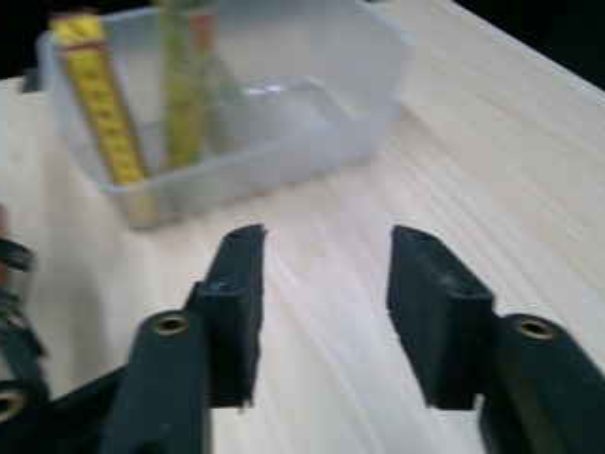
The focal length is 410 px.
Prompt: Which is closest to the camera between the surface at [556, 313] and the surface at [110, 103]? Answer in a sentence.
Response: The surface at [110, 103] sits closer.

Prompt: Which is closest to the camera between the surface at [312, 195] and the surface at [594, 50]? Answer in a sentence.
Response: The surface at [312, 195] sits closer.

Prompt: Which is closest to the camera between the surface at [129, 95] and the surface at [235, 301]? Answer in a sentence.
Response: The surface at [235, 301] sits closer.

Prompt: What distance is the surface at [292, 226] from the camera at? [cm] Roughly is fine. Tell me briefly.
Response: Maybe 30 centimetres.

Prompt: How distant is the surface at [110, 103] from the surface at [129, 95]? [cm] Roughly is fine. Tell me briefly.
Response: Around 14 centimetres.

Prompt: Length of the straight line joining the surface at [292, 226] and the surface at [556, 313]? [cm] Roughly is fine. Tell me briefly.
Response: About 18 centimetres, straight-line.

